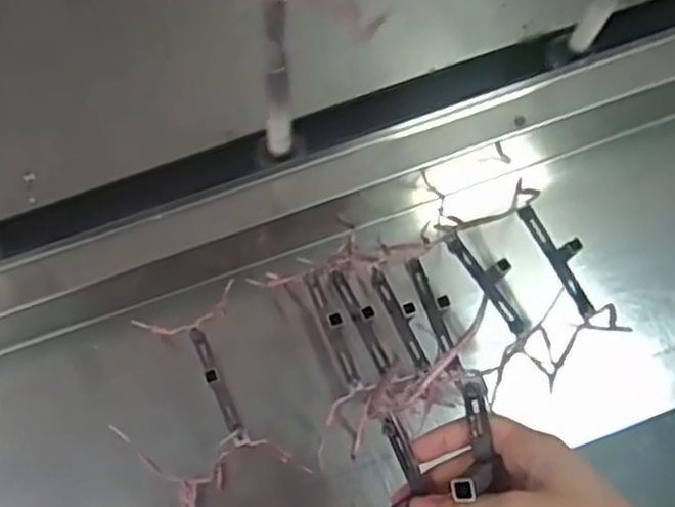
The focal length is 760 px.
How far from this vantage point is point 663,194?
970 mm

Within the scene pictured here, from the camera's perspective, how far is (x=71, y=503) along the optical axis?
2.040 ft

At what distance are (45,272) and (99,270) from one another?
0.047 meters

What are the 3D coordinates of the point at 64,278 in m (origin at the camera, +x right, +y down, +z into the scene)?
(-0.244, 0.023, 0.659)

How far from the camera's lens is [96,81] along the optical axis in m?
0.796

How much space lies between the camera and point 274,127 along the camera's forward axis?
579mm

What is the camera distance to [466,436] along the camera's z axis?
406 mm

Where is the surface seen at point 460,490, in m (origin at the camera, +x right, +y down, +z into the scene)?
(0.058, 0.114, 0.361)

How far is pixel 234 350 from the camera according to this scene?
65.5cm

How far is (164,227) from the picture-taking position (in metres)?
0.668

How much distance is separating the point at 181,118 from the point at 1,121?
187 millimetres

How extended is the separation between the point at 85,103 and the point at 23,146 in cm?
7.9

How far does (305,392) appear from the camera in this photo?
0.645 metres

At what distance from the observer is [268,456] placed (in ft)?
2.022

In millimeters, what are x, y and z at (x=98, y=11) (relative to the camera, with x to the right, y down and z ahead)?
(-241, -238, 766)
